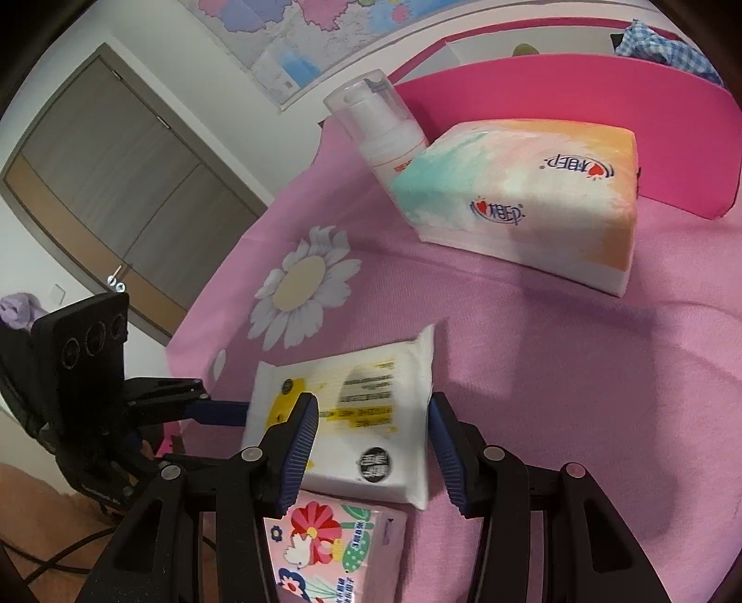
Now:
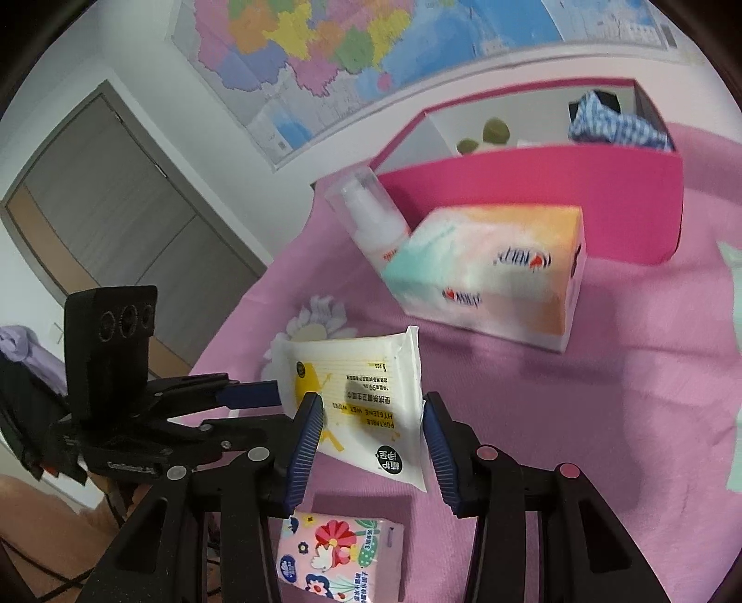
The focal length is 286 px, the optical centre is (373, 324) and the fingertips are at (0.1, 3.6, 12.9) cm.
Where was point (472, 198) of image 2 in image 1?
[503, 114]
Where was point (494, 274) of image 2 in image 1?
[542, 181]
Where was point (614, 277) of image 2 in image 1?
[666, 223]
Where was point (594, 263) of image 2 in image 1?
[644, 204]
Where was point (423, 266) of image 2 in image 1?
[444, 172]
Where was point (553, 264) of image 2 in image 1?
[617, 176]
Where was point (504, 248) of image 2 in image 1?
[552, 154]
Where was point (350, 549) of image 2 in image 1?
[333, 545]
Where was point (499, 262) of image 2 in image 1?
[547, 167]
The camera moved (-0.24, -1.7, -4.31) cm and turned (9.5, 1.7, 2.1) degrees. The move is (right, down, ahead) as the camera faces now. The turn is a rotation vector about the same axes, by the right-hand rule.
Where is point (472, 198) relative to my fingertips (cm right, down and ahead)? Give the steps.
Match in image 1: (503, 114)
Lens distortion: too large to triangulate
Depth by eye ≈ 19.5 cm
Right of the camera ≈ 7.6 cm
Down from the camera ≈ -9.7 cm
From the fingertips = (right, down, depth) − fingertips = (7.6, -9.7, 19.5) − (0.1, 3.6, 12.9) = (7.5, -13.3, 6.6) cm
If I closed now, would that point be between the fingertips? no
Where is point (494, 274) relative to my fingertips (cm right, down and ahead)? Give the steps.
Match in image 1: (542, 181)
Lens distortion: too large to triangulate
Depth by eye ≈ 14.1 cm
Right of the camera ≈ 6.4 cm
Down from the camera ≈ -2.7 cm
From the fingertips = (right, down, depth) − fingertips = (6.4, -2.7, 14.1) − (0.1, 3.6, 12.9) = (6.3, -6.3, 1.2) cm
If I closed now, would that point be between the fingertips? no
